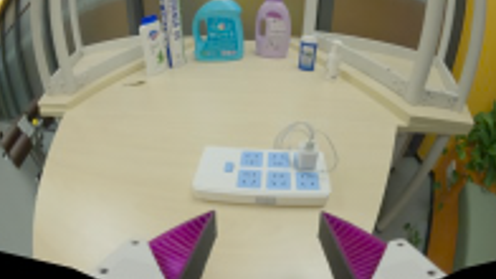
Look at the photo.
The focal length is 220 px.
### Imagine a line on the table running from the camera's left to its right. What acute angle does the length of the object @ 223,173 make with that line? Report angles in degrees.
5

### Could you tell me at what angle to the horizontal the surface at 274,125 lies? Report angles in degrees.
0

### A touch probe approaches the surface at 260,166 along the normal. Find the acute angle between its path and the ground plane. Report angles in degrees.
88

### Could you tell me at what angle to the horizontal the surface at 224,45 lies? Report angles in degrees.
86

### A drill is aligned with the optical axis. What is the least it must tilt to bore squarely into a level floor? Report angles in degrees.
49

